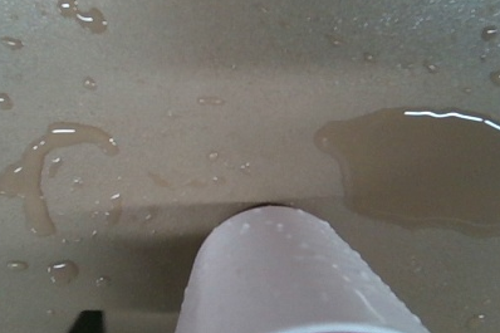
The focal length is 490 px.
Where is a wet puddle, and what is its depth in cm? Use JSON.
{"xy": [474, 172], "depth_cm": 17.5}
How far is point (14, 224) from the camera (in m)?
0.178
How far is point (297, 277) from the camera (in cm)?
12.0
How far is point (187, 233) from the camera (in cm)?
18.1
